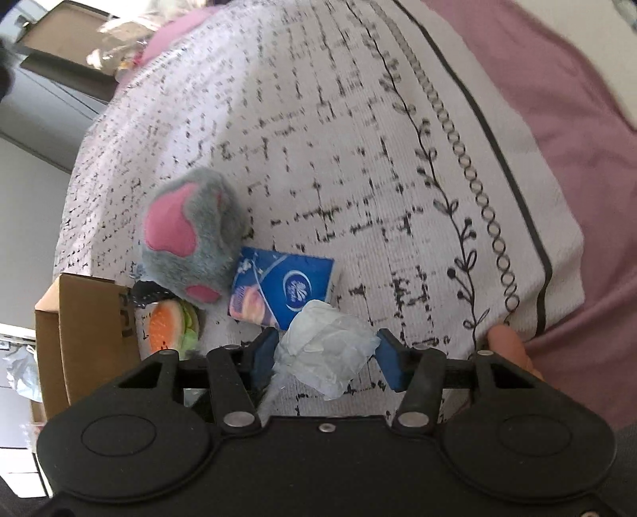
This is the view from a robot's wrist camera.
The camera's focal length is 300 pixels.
Seen from the camera, the point at (208,194) lies at a depth of 0.18 metres.
Going straight from the point at (214,105) to the point at (85,336) covers 0.29 metres.
Between the point at (85,336) and the point at (214,105), the one closer to the camera is the point at (85,336).
The camera sees the point at (131,215) at a depth of 0.32 metres.
Of the point at (361,255) and the point at (221,166), the more distant from the viewpoint is the point at (221,166).
The camera's distance to the point at (550,152) comes out to 0.16 metres.
